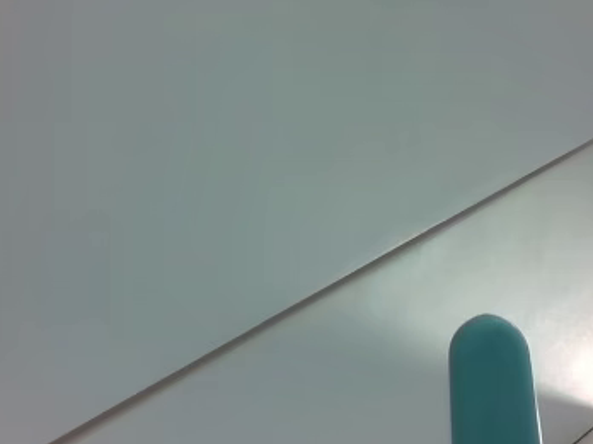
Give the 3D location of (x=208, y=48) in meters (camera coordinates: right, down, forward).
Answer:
(-0.043, -0.085, 0.504)

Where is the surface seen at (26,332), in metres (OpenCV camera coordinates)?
(-0.129, 0.053, 0.492)

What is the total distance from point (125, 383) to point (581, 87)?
1.395 ft

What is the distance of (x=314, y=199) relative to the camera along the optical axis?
1.993ft

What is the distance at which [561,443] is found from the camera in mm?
1065

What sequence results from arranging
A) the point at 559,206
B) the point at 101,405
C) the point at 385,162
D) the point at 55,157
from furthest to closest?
the point at 559,206 → the point at 385,162 → the point at 101,405 → the point at 55,157

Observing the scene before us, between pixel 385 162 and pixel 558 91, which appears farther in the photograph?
pixel 558 91

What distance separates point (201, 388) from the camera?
1.969 ft

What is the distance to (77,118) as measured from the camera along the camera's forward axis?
464 mm

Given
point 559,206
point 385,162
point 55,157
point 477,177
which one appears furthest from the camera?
point 559,206

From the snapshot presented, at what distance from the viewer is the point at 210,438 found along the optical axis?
0.63 metres

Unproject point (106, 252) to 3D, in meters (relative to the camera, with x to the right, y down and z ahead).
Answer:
(-0.093, 0.015, 0.507)

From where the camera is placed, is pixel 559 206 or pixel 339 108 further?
pixel 559 206

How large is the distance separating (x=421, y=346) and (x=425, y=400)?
62mm

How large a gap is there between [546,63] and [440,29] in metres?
0.14

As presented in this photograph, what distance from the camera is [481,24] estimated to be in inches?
25.95

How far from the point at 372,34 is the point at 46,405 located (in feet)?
0.88

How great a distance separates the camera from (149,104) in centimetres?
49.0

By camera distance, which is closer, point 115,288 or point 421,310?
point 115,288

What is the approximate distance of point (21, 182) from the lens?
1.495 feet

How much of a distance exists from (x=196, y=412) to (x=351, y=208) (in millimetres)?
154

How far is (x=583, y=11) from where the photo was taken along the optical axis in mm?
741

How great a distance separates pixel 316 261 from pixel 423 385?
20.9 centimetres
